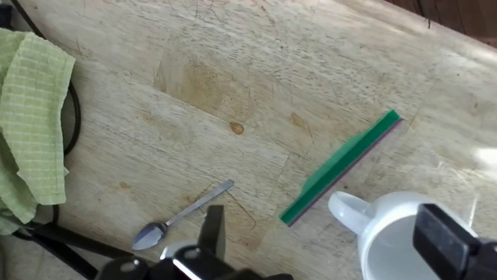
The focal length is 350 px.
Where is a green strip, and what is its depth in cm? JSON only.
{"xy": [342, 166], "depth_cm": 37.9}
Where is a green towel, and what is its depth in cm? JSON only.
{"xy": [34, 115], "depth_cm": 39.7}
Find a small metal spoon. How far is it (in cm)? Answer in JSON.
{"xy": [192, 207], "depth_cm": 41.7}
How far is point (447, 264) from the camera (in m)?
0.134
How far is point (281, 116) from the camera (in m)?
0.380
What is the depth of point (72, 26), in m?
0.399
